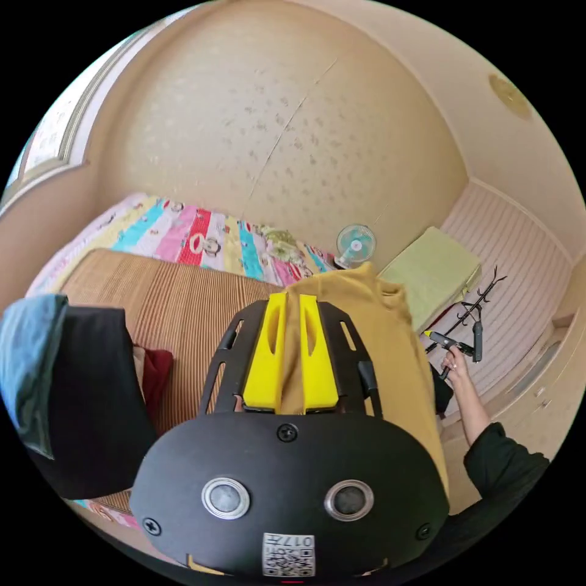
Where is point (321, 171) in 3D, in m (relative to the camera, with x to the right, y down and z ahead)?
(0.232, -1.109, 1.261)

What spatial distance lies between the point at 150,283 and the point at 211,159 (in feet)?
3.639

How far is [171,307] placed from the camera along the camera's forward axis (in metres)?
0.522

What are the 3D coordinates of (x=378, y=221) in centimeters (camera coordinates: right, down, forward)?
(94.9, -88.1, 173.5)

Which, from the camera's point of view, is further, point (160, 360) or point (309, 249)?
point (309, 249)

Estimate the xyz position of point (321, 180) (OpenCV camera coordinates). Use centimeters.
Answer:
(23.0, -105.0, 131.4)

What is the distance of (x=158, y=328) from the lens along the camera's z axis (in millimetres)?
443

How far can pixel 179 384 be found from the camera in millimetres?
369

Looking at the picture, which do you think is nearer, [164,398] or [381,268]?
[164,398]

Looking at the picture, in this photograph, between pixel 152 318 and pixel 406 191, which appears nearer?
pixel 152 318

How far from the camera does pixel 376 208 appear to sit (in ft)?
5.288

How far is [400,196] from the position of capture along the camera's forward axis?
1.551m

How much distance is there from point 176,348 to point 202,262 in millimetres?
483

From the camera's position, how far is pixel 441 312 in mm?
1780

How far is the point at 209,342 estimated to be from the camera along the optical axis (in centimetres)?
51.0

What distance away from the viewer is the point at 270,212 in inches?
55.12

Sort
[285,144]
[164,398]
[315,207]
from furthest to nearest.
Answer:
[315,207] → [285,144] → [164,398]

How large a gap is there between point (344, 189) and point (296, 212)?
51.7cm

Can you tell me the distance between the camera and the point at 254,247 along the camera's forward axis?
1138mm

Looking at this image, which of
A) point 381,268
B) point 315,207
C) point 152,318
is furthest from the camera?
point 381,268

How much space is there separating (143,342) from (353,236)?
5.381ft

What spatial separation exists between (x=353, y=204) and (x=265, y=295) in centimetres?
137.6

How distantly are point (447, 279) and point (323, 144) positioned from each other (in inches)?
80.51
